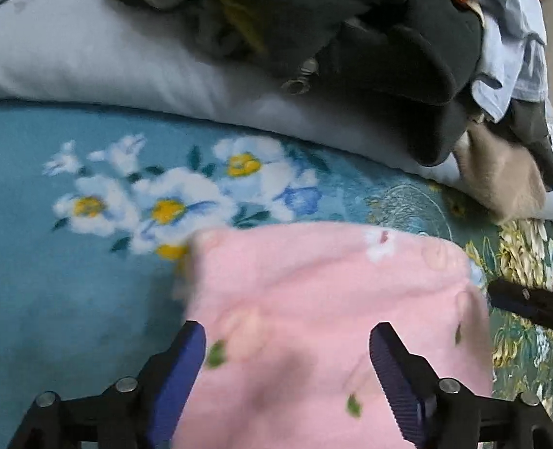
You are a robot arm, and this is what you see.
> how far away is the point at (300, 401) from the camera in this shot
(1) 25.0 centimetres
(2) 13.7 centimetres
(2)
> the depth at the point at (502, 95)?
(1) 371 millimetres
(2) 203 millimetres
(2)
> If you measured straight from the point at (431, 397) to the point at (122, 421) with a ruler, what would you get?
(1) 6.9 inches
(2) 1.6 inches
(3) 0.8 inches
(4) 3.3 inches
(4)
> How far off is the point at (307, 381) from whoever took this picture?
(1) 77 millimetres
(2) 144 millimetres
(2)
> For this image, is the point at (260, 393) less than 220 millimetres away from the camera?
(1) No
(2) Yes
(2)
